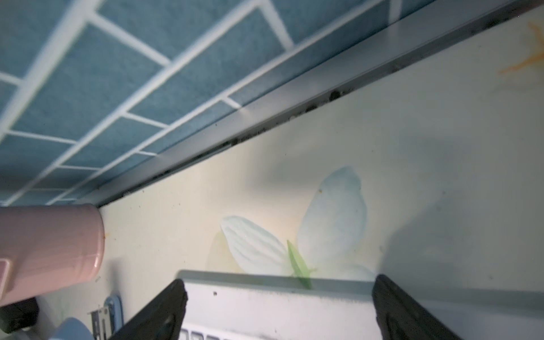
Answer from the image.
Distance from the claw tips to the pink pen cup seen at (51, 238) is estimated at 248 mm.
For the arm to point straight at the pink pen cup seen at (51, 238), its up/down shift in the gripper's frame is 52 mm down.
